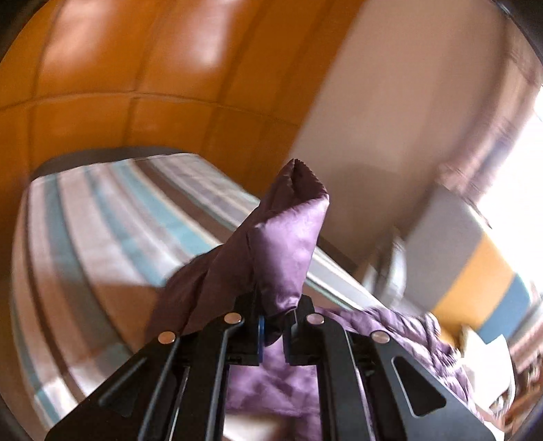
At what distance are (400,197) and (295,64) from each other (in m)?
1.053

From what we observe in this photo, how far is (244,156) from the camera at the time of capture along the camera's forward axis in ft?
4.150

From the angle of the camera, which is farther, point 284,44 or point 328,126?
point 328,126

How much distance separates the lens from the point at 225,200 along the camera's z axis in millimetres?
497

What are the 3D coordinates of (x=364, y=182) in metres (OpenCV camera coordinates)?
(0.624, -0.254, 1.311)

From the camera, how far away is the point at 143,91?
57.0cm

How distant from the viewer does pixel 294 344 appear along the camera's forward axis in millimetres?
68

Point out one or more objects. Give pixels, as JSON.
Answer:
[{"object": "jacket", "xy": [284, 237]}]

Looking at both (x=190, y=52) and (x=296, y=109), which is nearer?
(x=190, y=52)

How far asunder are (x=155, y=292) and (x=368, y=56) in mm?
1742

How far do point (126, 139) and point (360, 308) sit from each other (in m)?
0.922

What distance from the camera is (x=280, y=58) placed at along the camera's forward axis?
3.021 ft

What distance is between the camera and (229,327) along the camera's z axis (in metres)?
0.069

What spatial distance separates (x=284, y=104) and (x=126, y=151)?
1019 mm

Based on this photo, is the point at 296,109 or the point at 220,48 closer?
the point at 220,48

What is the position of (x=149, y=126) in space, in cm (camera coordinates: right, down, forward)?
(-49.1, -38.3, 69.1)

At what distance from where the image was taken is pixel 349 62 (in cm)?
116.8

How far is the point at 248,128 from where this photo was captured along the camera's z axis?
1136 millimetres
